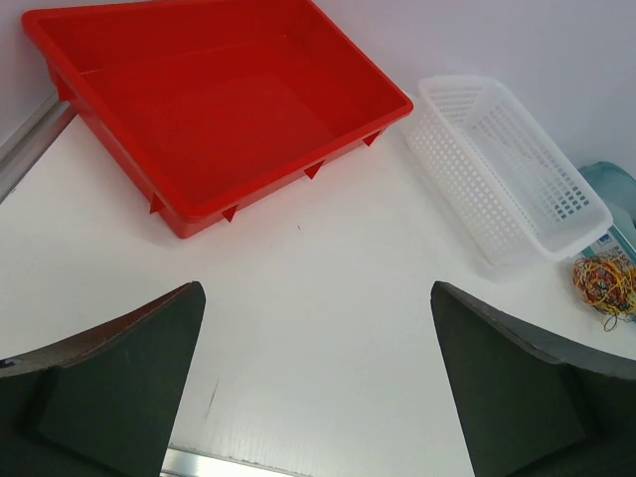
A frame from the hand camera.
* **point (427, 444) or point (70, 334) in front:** point (70, 334)
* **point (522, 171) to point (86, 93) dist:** 28.5 inches
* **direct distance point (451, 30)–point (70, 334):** 29.1 inches
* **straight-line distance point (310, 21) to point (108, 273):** 21.5 inches
